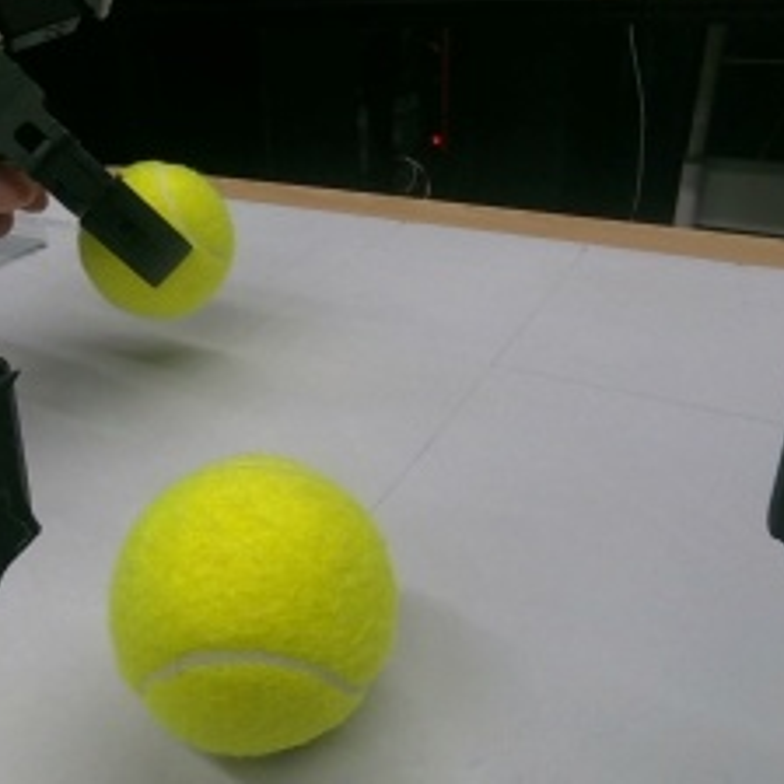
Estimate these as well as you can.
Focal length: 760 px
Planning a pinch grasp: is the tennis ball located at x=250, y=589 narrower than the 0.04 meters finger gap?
No.
